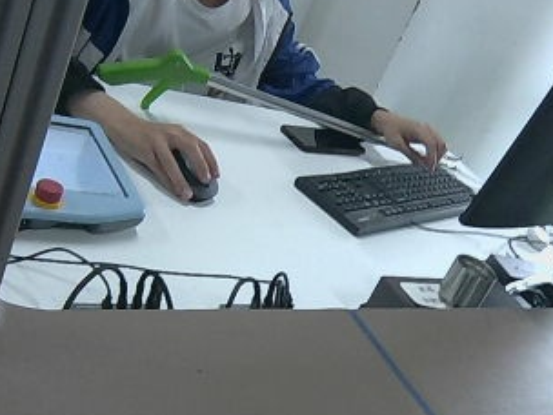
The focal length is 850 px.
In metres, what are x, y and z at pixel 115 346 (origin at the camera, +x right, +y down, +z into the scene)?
(-0.127, 0.110, 0.675)

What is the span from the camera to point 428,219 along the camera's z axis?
1.424 metres

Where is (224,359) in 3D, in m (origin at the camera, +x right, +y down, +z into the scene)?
(-0.044, 0.129, 0.716)

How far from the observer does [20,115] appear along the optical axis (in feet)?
1.790

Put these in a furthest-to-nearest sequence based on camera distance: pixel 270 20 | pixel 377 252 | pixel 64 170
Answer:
pixel 270 20 > pixel 377 252 > pixel 64 170

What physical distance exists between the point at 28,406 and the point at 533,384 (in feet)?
1.805

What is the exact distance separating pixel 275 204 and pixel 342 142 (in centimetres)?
35.4

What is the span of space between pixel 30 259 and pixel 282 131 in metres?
0.702

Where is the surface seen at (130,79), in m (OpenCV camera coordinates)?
(-0.216, -0.189, 1.306)

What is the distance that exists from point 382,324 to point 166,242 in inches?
12.09

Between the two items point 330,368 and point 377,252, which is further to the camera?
point 377,252

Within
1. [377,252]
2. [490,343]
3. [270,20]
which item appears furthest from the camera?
[270,20]

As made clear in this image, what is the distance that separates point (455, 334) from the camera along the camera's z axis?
922 mm

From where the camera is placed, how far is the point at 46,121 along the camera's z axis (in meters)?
0.556

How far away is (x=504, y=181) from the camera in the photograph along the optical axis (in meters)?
1.079

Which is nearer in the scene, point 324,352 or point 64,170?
point 324,352

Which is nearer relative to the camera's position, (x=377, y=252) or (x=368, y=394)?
(x=368, y=394)

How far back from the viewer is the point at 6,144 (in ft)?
1.810

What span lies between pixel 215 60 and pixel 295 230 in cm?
43.1

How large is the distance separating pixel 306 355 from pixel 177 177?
45.3 cm

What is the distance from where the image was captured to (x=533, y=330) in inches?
39.82

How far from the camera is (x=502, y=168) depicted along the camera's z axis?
1.055 m

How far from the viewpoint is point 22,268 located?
881 millimetres
